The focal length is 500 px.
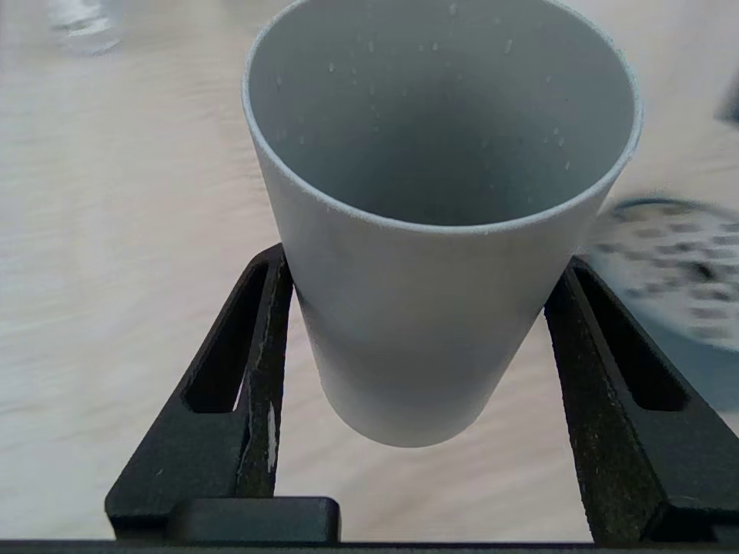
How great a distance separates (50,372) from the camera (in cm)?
26.9

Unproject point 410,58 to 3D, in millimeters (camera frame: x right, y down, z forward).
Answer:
(10, -52, 120)

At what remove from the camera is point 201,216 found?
1.238 feet

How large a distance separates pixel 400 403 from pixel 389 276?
5.5 centimetres

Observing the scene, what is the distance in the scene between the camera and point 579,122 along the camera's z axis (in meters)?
0.10

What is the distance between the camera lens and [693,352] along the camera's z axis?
259 millimetres

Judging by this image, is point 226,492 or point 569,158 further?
point 569,158

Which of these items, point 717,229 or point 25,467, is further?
point 717,229

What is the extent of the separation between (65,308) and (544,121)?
298 mm

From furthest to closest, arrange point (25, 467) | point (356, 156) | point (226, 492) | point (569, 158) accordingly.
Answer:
point (25, 467) → point (356, 156) → point (569, 158) → point (226, 492)

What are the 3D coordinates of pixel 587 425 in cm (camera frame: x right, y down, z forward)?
(4.2, 2.9, 9.5)

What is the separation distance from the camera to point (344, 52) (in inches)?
4.44

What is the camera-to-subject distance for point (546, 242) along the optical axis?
8.0 cm

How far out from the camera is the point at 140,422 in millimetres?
251

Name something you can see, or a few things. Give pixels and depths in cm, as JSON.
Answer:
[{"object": "cup", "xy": [429, 268], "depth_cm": 7.9}]

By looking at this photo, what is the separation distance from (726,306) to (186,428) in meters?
0.30

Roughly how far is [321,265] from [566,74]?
0.07m

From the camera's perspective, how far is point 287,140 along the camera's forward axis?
0.366 feet
